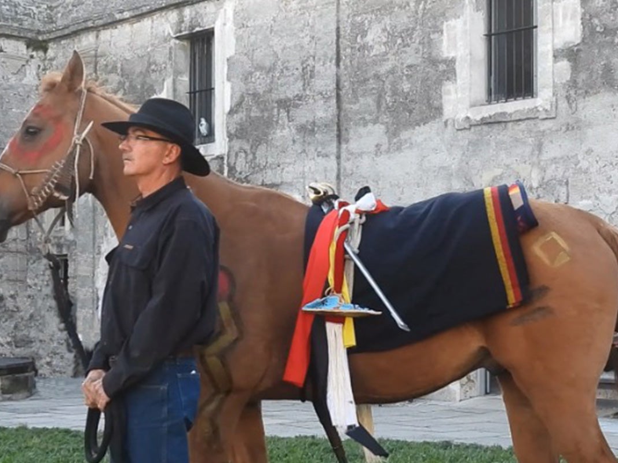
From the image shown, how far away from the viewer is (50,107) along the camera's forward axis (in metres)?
7.98

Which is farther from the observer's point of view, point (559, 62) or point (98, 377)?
point (559, 62)

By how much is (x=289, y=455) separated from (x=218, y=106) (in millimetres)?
12139

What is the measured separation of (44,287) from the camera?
2921 centimetres

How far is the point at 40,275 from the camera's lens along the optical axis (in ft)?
95.9

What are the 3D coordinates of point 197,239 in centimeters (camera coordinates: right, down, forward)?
(-35, 2, 574)

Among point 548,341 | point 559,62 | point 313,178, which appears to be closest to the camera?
point 548,341

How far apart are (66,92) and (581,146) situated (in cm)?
1108

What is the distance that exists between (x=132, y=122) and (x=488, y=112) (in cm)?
1376

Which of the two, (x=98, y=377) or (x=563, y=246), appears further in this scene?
(x=563, y=246)

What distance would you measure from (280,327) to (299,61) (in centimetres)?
1526

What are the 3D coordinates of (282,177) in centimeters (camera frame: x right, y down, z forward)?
(-33, -67, 2295)

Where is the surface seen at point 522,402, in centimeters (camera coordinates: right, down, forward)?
(93, 75, 806)

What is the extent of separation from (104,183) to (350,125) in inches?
547

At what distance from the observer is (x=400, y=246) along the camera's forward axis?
778 cm

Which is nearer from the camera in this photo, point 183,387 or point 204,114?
point 183,387

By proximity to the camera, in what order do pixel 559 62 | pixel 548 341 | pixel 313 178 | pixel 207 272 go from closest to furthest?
pixel 207 272
pixel 548 341
pixel 559 62
pixel 313 178

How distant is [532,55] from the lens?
19.2 m

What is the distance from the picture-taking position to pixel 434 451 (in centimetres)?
1297

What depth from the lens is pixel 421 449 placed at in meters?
13.2

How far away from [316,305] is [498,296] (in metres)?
0.76

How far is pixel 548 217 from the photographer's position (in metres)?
7.83

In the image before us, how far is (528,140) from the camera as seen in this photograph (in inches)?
751
